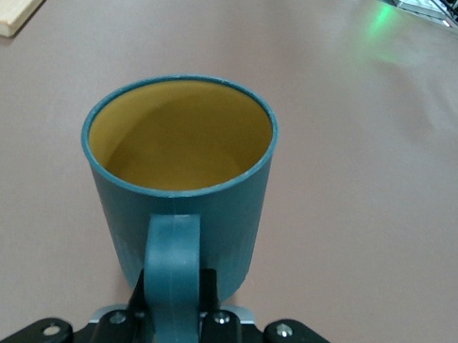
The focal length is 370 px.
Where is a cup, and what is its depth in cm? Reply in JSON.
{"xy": [179, 147], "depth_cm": 20.2}
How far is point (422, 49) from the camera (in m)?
0.740
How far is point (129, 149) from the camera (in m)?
0.186
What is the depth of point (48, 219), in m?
0.264
